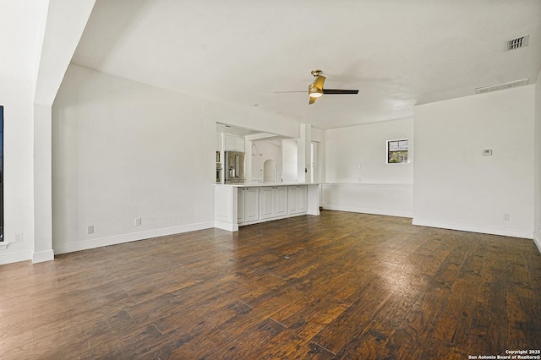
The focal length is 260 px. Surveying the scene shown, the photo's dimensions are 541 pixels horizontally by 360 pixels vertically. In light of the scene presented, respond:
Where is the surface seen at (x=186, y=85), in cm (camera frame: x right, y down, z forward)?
(-145, -163, 442)

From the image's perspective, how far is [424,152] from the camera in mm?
5578

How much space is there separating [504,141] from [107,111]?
22.3 feet

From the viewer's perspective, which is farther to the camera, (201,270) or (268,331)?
(201,270)

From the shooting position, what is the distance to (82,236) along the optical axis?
372 centimetres

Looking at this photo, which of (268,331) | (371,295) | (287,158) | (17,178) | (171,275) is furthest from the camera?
(287,158)

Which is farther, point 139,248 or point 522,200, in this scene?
point 522,200

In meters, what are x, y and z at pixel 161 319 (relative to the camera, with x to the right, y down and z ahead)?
(-0.81, 1.04, 1.90)

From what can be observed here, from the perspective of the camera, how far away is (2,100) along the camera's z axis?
10.4 feet

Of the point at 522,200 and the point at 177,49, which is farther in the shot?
the point at 522,200

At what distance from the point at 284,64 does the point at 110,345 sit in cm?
350

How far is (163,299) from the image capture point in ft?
7.29

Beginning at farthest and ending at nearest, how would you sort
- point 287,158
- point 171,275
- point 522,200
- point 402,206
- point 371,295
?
point 287,158 > point 402,206 > point 522,200 > point 171,275 > point 371,295

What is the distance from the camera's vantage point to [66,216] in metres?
3.58

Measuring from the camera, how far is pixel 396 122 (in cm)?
714

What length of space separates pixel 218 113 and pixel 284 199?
8.70 ft

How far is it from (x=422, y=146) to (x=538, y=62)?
90.1 inches

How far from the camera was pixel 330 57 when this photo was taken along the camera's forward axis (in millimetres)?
3328

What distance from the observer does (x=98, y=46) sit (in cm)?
311

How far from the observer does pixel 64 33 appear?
1.85 m

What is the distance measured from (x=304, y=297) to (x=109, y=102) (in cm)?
395

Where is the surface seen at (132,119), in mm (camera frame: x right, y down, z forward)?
(-2262, -989, 4191)

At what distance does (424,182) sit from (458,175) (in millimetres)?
625
